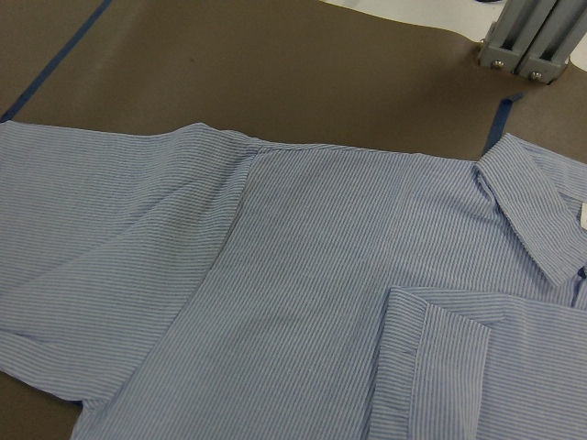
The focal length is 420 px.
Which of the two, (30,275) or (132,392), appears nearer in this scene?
(132,392)

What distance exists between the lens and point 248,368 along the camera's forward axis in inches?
10.98

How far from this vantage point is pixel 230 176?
1.118ft

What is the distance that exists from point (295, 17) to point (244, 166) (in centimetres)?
17.4

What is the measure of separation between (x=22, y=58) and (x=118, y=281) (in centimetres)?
25.8

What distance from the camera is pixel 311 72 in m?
0.385

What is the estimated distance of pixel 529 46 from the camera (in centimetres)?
34.8

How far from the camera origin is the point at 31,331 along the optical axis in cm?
29.3

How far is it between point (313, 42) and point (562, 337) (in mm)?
317

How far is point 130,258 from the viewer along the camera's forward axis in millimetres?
313

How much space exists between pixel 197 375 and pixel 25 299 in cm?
13.9

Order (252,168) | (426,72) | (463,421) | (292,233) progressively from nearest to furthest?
1. (463,421)
2. (292,233)
3. (252,168)
4. (426,72)

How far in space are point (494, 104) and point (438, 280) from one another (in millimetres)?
171

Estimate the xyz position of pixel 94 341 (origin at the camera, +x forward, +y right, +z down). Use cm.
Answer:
(28.9, -13.7, 8.4)

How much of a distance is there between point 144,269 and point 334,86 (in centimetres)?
22.3

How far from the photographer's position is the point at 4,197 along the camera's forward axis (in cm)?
33.9

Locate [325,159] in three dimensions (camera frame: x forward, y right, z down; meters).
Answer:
(0.343, 0.025, -0.048)

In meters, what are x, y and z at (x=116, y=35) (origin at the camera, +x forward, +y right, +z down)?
(0.412, -0.173, -0.179)

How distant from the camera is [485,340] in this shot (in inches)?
11.09

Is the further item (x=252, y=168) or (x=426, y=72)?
(x=426, y=72)

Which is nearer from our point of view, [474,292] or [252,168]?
[474,292]

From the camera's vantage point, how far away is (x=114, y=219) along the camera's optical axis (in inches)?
12.93

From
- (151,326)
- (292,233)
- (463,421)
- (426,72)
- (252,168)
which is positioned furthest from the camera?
(426,72)
